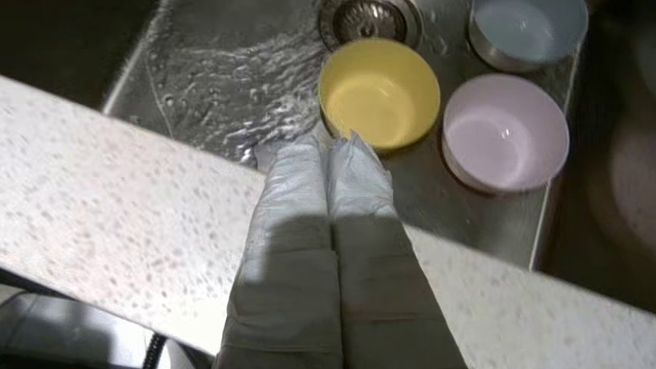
(1) Say which is nearer to the lens: the pale grey-blue bowl near [527, 14] or the surface at [67, 257].
Solution: surface at [67, 257]
(2) How far off is the pale grey-blue bowl near [527, 14] from the surface at [598, 36] in mm? Digits only.
Solution: 74
(3) Compute the depth of the yellow-green bowl near [379, 92] in camera coordinates. Give it in mm. Digits only.
Solution: 526
(4) I'd like to know the distance between the yellow-green bowl near [379, 92] and the pale pink bowl near [503, 131]. Give it in mm. Digits only.
Solution: 134
(5) Distance between the surface at [172, 83] and the surface at [534, 134] please
Give it in mm. Digits only.
Solution: 378
(6) Let me know the depth of the pale pink bowl near [503, 131]. Give it in mm. Digits only.
Solution: 527
